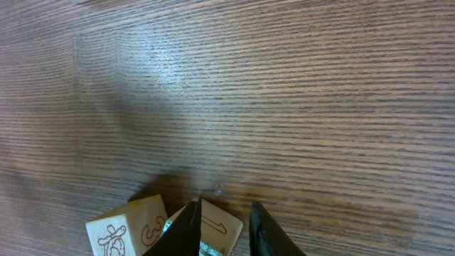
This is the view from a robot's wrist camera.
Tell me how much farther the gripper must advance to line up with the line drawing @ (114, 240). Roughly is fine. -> about 7 mm
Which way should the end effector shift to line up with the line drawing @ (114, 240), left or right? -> left
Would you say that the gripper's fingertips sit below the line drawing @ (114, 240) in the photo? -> no
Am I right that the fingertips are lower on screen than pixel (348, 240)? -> no
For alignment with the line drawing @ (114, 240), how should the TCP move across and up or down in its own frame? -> 55 mm left and 27 mm down
